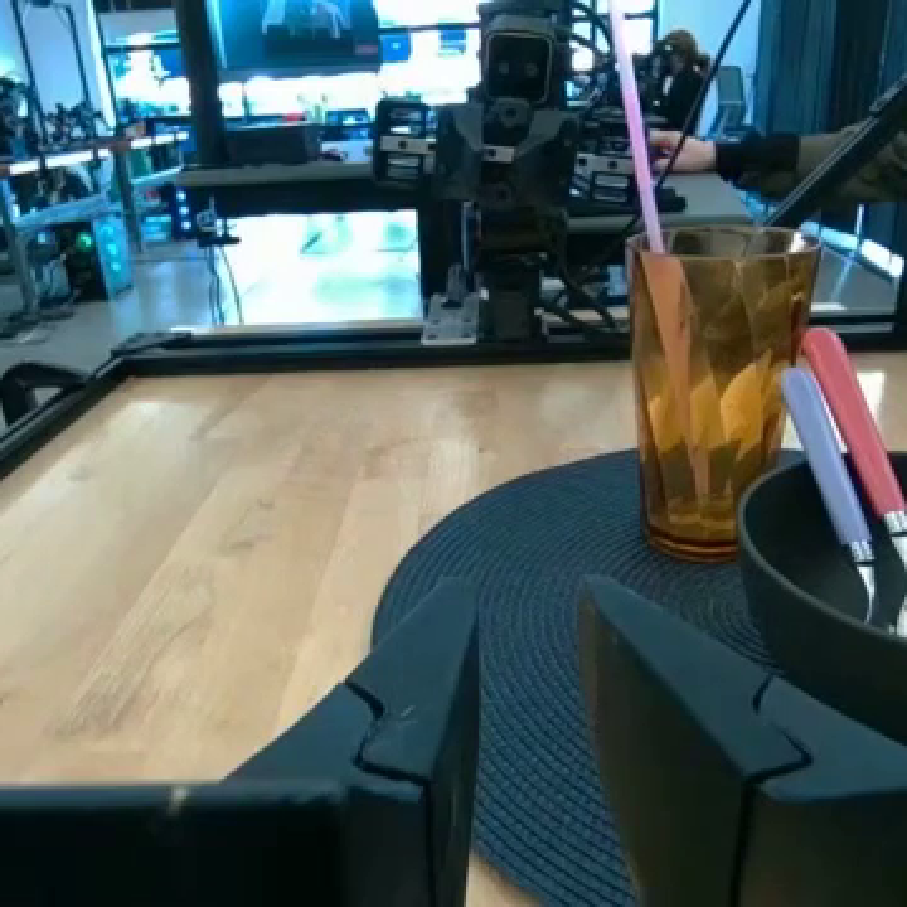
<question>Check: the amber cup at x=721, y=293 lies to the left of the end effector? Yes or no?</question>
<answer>no</answer>
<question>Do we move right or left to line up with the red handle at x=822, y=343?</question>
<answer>right</answer>
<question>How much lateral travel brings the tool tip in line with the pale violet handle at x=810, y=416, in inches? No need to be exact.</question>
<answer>6 inches to the right</answer>
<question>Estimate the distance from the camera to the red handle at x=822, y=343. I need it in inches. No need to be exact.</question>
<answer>15 inches</answer>
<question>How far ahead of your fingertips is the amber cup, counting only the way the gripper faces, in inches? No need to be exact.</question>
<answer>11 inches</answer>
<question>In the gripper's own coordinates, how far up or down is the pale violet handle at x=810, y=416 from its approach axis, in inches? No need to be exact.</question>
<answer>2 inches down</answer>
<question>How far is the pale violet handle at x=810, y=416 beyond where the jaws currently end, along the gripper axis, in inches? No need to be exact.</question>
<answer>10 inches</answer>
